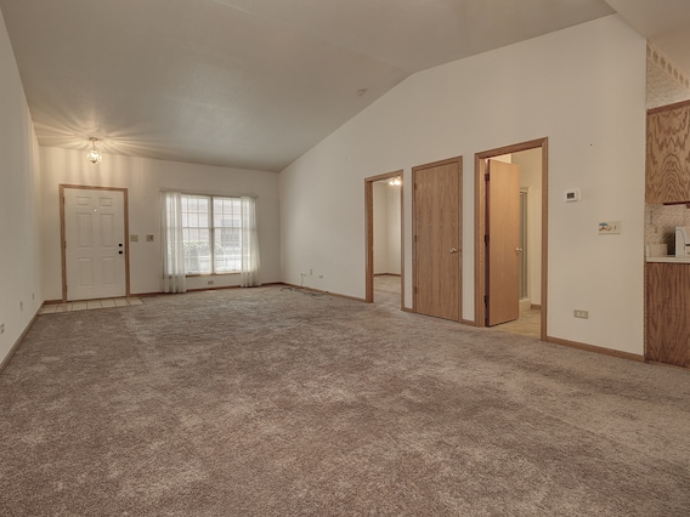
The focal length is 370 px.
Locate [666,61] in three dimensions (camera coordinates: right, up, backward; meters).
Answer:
(3.08, 1.89, -3.63)

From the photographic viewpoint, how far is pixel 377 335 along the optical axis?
4.26 metres

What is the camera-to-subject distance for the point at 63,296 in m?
6.80

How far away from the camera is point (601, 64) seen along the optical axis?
11.6ft

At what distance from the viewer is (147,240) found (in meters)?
7.66

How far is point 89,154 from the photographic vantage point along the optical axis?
21.9 ft

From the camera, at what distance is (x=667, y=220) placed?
11.7 feet

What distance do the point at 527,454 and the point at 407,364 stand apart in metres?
1.42

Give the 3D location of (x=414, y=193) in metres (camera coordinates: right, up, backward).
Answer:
(1.03, 0.96, -5.50)

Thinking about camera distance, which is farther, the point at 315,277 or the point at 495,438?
the point at 315,277

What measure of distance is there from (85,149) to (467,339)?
7.46m

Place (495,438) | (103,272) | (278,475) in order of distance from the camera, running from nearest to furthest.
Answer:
(278,475), (495,438), (103,272)

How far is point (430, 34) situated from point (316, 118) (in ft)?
8.93

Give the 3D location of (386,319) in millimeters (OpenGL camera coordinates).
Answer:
(575, -847, -5112)

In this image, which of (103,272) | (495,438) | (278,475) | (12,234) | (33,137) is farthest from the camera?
(103,272)

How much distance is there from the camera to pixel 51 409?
7.85ft

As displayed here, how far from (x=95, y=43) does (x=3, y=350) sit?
10.7ft

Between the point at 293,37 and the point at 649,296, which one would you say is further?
the point at 293,37

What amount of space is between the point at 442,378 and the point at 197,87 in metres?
4.82

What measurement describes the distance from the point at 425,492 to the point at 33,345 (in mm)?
4387

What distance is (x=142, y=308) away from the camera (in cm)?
609

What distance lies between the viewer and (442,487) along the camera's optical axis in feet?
5.36

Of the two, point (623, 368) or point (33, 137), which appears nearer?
point (623, 368)
